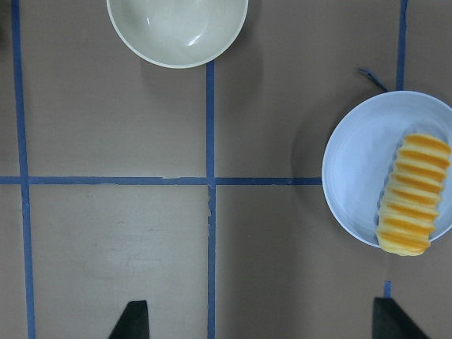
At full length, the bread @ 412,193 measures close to 0.148 meters.
